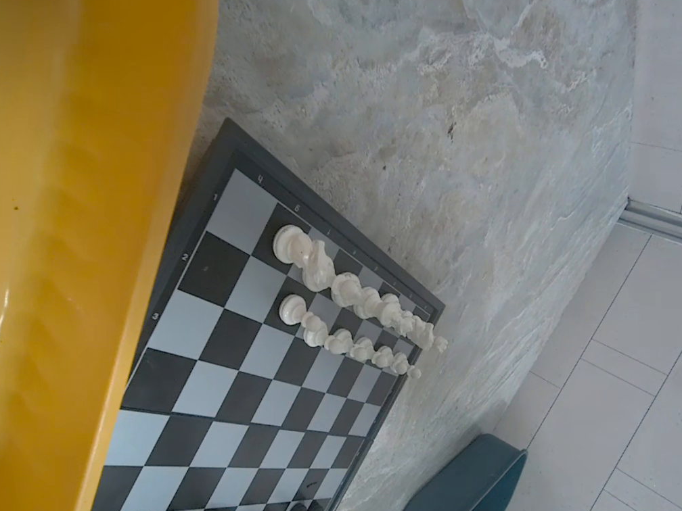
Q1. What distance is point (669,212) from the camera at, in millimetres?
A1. Close to 768 mm.

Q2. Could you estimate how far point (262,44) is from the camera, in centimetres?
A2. Around 21.9 cm.

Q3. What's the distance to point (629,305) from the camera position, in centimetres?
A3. Close to 75.8 cm.

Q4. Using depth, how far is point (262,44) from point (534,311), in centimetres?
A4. About 53.7 cm apart.

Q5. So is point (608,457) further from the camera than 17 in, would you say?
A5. yes

